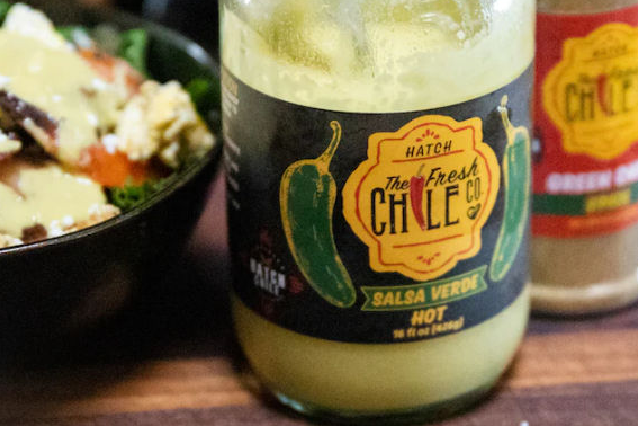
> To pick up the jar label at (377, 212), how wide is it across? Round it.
7 centimeters
